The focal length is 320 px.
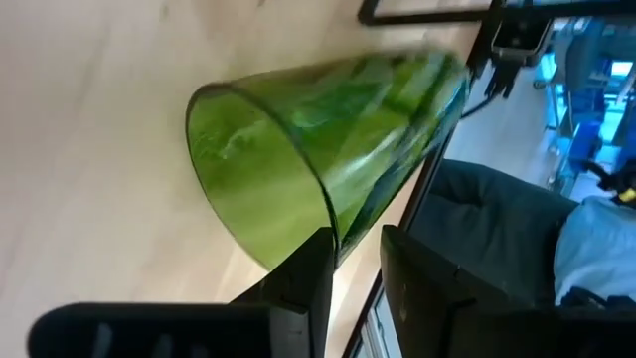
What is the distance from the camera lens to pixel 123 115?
0.126 m

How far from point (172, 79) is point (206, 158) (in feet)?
0.124

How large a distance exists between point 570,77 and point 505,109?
439 millimetres

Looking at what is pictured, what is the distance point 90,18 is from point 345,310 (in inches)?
11.20

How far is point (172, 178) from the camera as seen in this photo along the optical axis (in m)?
0.147

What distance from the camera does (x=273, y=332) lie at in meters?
0.036

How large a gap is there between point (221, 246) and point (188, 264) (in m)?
0.019

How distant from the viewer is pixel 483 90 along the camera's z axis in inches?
13.23

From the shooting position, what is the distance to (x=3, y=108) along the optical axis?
101 mm

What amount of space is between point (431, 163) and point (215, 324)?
32.9 centimetres

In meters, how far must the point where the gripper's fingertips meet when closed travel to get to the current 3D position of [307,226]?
0.044

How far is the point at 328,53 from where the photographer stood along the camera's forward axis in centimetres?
19.2

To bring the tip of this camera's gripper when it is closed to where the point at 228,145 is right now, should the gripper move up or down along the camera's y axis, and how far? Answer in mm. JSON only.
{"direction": "up", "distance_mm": 36}

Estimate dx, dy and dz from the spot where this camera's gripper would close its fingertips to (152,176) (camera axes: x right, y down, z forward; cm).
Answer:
(-8.4, -2.2, 3.1)

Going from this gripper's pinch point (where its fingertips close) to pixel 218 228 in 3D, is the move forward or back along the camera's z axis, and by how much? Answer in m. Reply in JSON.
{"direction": "forward", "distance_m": 0.063}

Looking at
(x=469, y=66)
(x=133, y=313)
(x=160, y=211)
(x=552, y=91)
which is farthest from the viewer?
(x=552, y=91)

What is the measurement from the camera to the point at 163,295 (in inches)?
6.33

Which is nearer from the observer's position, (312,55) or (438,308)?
(438,308)

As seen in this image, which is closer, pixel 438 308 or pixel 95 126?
pixel 438 308

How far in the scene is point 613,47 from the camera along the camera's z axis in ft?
6.933

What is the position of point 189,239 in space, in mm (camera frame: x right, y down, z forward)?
(-67, 29, 162)

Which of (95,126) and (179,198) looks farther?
(179,198)

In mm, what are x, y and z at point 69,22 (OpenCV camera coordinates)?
(-84, -53, 106)

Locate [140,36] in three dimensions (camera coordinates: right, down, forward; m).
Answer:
(-0.069, -0.056, 0.122)

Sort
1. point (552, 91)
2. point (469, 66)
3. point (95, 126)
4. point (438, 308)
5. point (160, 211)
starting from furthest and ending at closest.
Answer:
point (552, 91) > point (469, 66) > point (160, 211) > point (95, 126) > point (438, 308)

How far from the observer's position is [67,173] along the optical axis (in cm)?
11.8
